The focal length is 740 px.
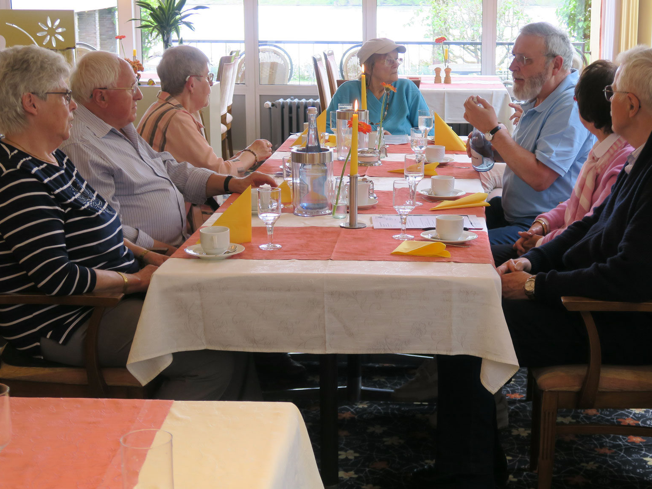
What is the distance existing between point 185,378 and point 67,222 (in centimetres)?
48

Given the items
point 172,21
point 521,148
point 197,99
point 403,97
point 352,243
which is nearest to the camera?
point 352,243

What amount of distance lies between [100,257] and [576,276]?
1.17 m

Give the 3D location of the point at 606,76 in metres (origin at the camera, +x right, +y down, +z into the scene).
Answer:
(0.80, -0.48, 2.07)

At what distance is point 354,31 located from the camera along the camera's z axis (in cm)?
671

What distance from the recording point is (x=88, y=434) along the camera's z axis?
1004mm

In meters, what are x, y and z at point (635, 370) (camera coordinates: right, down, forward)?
(0.71, 0.29, 1.67)

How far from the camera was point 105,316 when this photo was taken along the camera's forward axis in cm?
182

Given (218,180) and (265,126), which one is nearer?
(218,180)

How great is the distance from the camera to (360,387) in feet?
7.71

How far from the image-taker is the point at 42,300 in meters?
1.71

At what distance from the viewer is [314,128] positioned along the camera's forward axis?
2232mm

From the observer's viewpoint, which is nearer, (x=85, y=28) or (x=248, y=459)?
(x=248, y=459)

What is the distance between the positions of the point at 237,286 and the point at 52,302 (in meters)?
0.44

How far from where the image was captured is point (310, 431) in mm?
2227

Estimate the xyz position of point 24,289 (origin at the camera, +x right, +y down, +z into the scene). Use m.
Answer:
(-0.71, 0.10, 1.76)

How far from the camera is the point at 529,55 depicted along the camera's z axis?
105 inches

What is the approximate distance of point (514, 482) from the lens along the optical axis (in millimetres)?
1935

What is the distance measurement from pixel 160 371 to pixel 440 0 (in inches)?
221

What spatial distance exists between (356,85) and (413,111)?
1.15 feet

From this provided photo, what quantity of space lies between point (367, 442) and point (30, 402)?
49.6 inches

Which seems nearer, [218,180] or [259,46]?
[218,180]

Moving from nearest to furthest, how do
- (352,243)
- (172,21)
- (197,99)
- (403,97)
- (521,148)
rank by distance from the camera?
(352,243) → (521,148) → (197,99) → (403,97) → (172,21)
